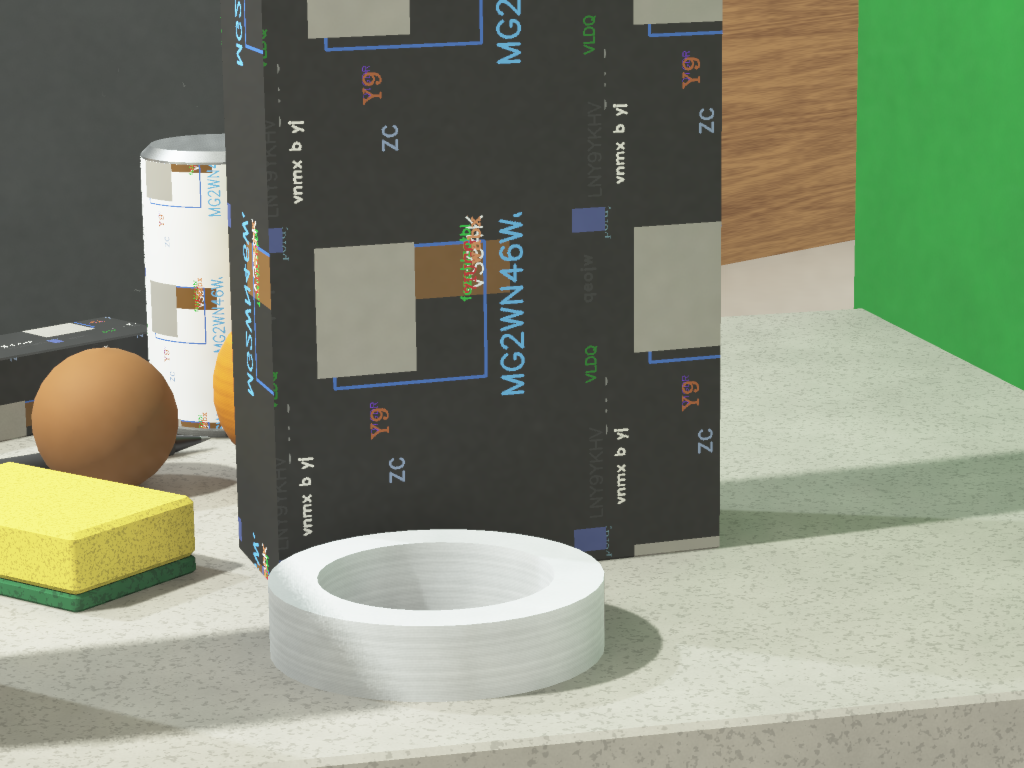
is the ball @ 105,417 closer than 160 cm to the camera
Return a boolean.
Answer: True
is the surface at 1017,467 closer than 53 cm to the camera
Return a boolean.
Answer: False
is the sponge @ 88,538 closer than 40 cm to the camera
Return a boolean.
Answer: False
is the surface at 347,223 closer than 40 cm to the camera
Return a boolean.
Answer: False
